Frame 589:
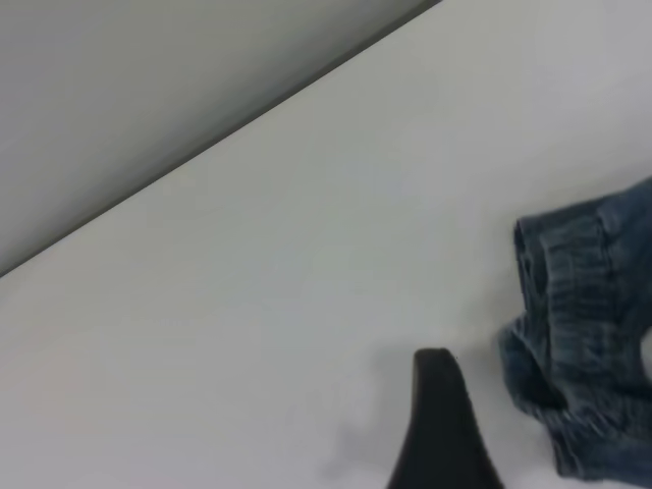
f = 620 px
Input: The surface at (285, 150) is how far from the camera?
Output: 554 mm
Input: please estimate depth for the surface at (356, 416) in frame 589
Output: 455 mm
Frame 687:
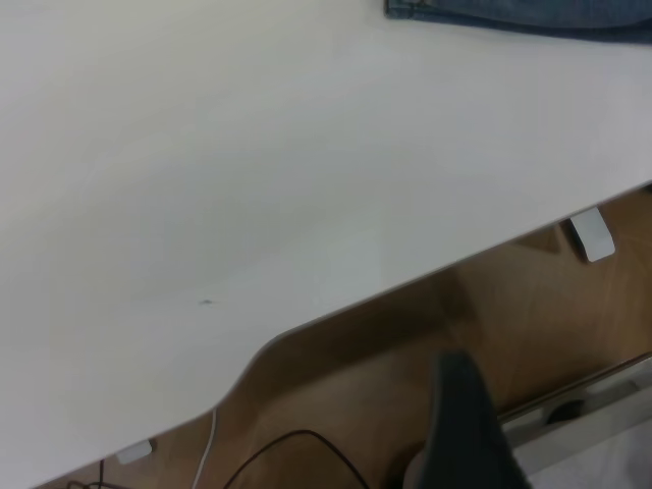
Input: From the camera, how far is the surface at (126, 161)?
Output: 399 mm
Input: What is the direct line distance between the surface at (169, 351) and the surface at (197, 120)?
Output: 153 mm
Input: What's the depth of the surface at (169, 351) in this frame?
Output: 356 mm
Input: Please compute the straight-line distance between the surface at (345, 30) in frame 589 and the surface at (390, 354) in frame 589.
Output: 323 mm
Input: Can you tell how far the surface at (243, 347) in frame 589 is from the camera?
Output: 500 mm
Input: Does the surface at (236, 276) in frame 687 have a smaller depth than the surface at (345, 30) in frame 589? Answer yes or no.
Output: yes
